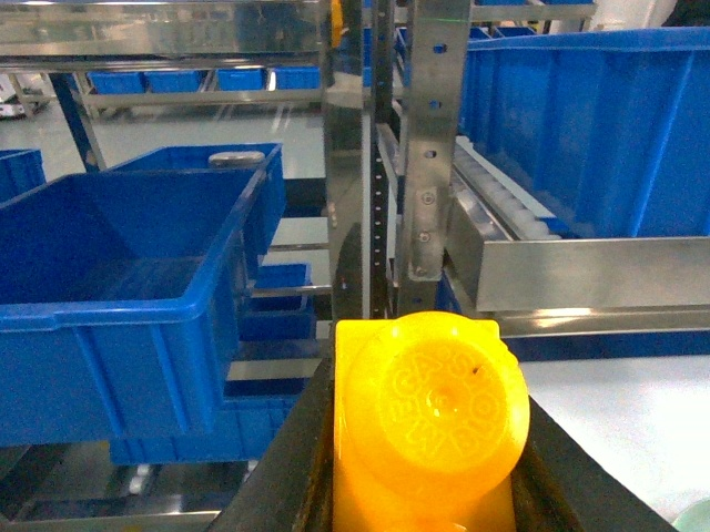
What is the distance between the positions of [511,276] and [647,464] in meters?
0.219

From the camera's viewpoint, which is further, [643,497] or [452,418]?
[643,497]

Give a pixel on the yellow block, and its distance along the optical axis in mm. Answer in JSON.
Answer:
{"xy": [427, 426], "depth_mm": 66}

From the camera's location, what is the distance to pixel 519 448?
0.219 feet

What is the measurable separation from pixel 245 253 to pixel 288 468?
2.044 ft

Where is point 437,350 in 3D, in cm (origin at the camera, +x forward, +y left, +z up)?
(7.0, -1.1, -1.2)

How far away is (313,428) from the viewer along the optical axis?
0.069 m

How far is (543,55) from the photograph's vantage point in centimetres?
47.8

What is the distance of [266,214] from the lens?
88.0 centimetres

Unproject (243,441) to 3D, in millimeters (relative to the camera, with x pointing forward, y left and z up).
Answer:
(914, 248, -341)

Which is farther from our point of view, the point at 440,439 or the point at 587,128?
the point at 587,128

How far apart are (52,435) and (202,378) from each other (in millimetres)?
167

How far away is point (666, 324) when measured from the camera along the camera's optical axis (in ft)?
1.426

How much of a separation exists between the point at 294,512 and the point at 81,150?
4.444ft

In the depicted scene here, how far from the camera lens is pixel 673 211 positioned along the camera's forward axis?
0.381 meters

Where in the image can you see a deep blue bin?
(117,300)

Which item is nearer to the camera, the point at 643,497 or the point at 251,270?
the point at 643,497

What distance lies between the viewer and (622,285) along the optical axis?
1.325 ft

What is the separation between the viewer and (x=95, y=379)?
16.31 inches
